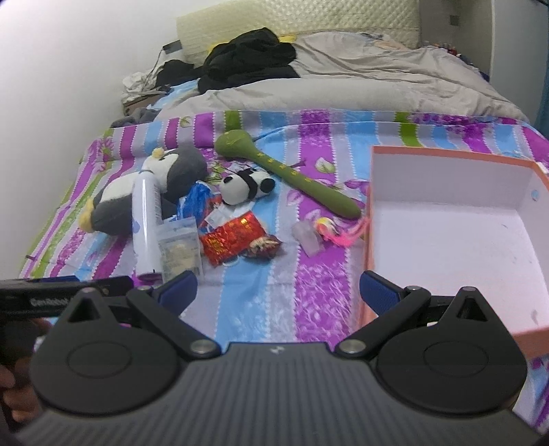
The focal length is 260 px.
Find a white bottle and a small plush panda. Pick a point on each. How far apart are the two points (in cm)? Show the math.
White bottle: at (145, 194), depth ≈ 43.7 cm
Small plush panda: at (248, 183), depth ≈ 48.7 cm
Gap across the image ≈ 19.6 cm
Depth gap = 48.7 − 43.7 = 5.0 cm
Total distance = √(gap across the image² + depth gap²) = √(19.6² + 5.0²) = 20.2 cm
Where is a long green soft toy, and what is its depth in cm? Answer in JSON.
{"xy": [235, 143], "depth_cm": 61.9}
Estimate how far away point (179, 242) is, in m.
0.400
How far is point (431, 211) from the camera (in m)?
0.399
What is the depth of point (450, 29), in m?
1.244
